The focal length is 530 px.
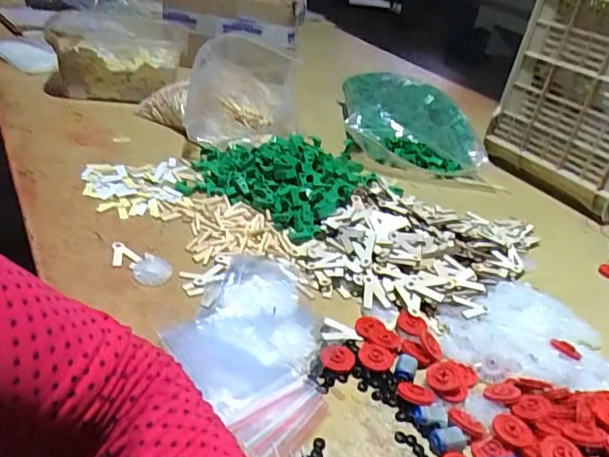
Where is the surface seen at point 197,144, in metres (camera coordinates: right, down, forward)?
(-0.170, -0.133, 0.836)

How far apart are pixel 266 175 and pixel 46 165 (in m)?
0.302

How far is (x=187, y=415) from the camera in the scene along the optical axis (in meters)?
0.297

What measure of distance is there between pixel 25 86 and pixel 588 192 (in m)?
0.988

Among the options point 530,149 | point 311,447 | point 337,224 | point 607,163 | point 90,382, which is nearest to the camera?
point 90,382

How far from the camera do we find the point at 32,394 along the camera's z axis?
0.258 m

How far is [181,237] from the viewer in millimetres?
631

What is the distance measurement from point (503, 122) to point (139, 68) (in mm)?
669

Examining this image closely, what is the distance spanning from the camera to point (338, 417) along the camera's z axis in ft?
1.461

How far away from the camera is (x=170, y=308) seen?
1.727ft

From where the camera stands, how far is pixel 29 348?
25.8 cm

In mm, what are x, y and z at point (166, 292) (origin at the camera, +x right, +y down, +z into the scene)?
(-142, 66, 542)

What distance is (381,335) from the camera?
52.9 cm

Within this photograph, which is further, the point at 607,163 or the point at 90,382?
the point at 607,163

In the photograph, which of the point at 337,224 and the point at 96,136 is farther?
the point at 96,136

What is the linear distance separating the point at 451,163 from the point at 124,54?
61.1 centimetres

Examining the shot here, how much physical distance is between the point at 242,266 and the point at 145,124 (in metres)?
0.428

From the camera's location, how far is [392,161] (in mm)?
903

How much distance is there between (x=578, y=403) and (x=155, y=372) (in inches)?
14.74

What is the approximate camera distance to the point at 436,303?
0.579 meters

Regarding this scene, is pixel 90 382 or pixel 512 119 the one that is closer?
pixel 90 382

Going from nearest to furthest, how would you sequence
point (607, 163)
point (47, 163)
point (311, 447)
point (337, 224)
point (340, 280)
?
point (311, 447), point (340, 280), point (337, 224), point (47, 163), point (607, 163)

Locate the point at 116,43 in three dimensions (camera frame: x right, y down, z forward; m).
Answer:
(-0.345, -0.341, 0.970)
